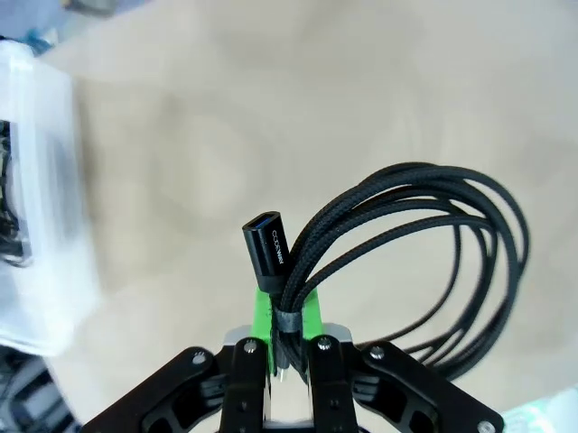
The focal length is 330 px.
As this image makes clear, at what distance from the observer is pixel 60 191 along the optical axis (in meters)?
0.288

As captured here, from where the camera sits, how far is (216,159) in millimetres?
324

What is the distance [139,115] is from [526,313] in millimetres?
523

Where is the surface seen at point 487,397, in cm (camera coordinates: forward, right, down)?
(35.3, 28.0, 24.8)

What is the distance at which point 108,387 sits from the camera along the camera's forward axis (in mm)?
405

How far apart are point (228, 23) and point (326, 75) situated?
11.8 cm

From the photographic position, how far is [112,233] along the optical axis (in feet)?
1.154

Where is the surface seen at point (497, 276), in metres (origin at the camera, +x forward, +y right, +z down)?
(0.322, 0.242, 0.063)

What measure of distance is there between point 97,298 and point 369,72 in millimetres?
421

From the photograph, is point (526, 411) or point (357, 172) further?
point (526, 411)

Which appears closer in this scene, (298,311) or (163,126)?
(298,311)

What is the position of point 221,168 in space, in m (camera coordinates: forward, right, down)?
(0.326, -0.068, -0.055)

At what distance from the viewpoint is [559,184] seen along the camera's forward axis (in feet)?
0.963

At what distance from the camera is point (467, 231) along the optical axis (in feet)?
1.034

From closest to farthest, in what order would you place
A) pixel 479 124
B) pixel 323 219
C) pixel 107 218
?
pixel 323 219
pixel 479 124
pixel 107 218

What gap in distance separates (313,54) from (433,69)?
12.4cm

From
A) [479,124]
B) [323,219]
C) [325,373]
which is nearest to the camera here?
[325,373]

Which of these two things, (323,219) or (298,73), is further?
(298,73)

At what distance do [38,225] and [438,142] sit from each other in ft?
1.292

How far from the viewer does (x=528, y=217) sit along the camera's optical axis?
0.305 metres

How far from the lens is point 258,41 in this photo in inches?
11.66

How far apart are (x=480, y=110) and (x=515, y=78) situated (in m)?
0.067

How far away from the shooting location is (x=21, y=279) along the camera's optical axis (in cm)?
37.1
